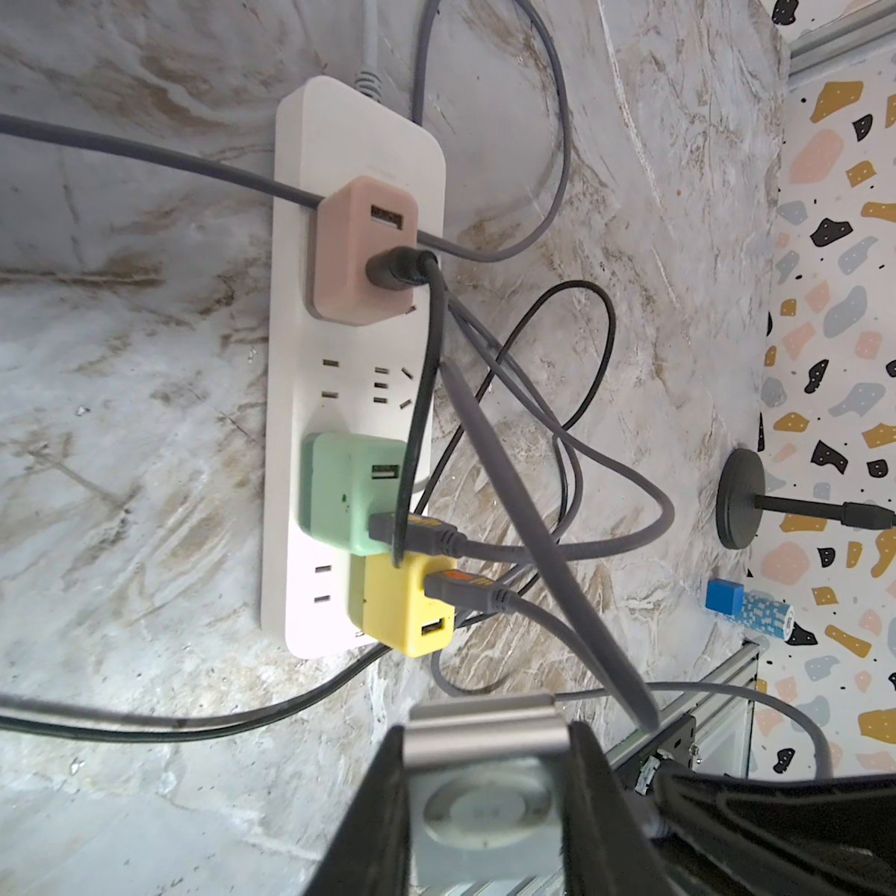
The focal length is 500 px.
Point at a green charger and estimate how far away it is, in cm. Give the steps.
Location: (348, 464)
Endpoints: (338, 548), (355, 434)
Apparent size = sqrt((355 - 338)^2 + (548 - 434)^2) = 115 px
True size: about 4.0 cm
Depth = focal length * true size / apparent size = 500 * 4.0 / 115 = 17.4 cm
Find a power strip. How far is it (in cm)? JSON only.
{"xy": [343, 375], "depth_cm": 22.1}
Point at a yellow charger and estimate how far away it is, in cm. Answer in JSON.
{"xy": [408, 620], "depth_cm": 20.1}
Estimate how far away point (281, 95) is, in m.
0.22
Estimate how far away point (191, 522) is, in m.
0.21
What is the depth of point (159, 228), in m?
0.19
